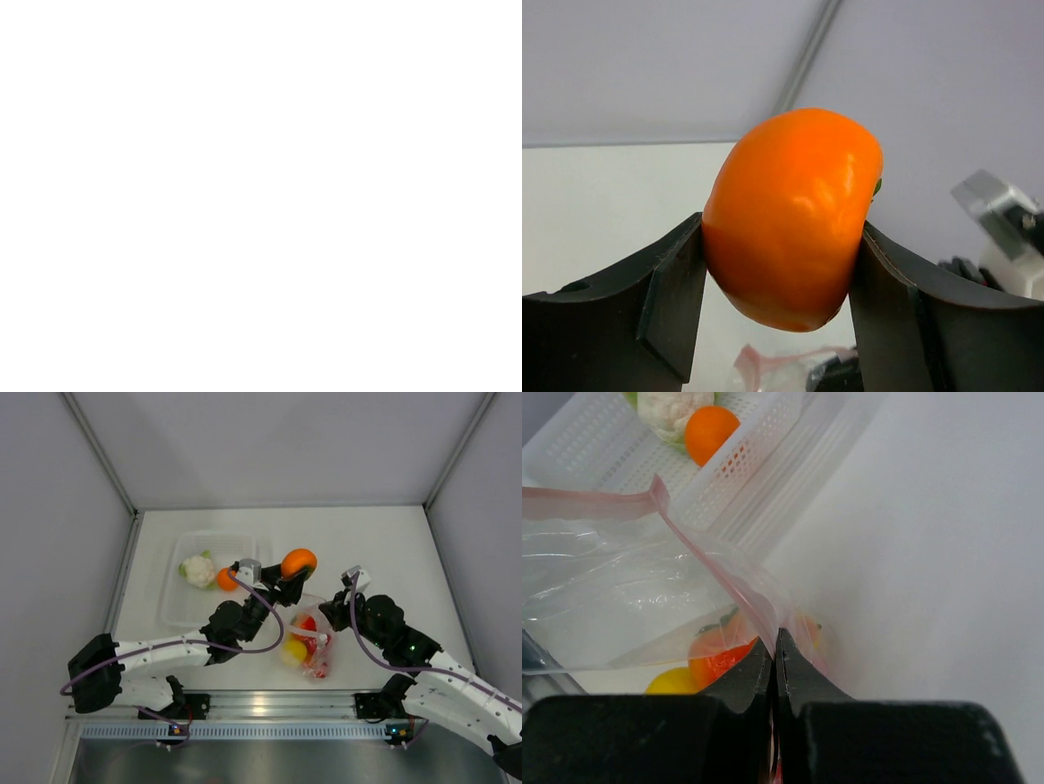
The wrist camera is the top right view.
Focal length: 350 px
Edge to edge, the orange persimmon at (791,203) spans 52 mm.
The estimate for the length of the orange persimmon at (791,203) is 77 mm.
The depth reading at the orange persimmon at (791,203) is 105 mm.
